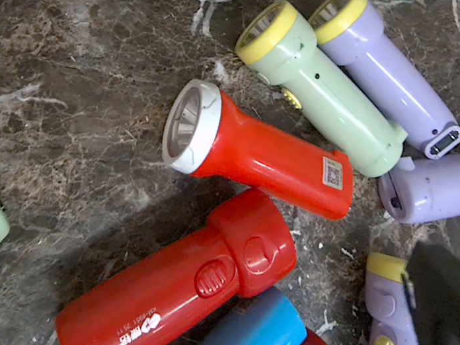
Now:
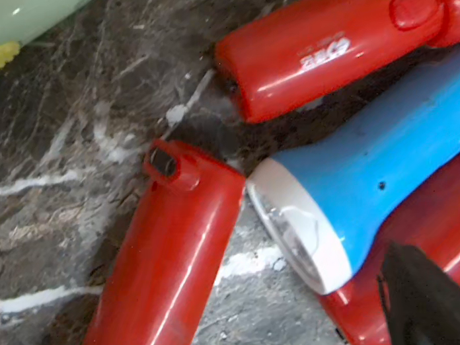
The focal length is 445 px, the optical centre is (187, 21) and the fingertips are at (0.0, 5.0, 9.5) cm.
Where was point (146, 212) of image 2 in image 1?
out of view
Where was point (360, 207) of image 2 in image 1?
out of view
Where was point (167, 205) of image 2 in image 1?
out of view
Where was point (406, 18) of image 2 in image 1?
[208, 287]
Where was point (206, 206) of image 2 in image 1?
out of view
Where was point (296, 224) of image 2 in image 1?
out of view
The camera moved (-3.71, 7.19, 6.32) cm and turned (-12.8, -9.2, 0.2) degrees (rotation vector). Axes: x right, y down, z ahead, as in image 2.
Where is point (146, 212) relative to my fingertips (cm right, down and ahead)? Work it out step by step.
Same point in image 1: out of view, so can't triangulate
Estimated depth: about 16.2 cm
Right of the camera: about -1.5 cm
Down from the camera: about 6.5 cm
From the fingertips = (right, down, depth) - fingertips = (-1.5, 6.5, 16.2) - (0.0, 5.0, 9.5) = (-1.5, 1.5, 6.7) cm
Would closing now pinch that exact spot? no
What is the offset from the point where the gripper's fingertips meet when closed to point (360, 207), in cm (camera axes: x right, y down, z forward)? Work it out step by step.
Same point in image 1: out of view, so can't triangulate
Estimated depth: about 15.7 cm
Right of the camera: about 6.1 cm
Down from the camera: about 6.2 cm
From the fingertips = (right, down, depth) - fingertips = (6.1, 6.2, 15.7) - (0.0, 5.0, 9.5) = (6.1, 1.2, 6.2) cm
Would closing now pinch that exact spot? no
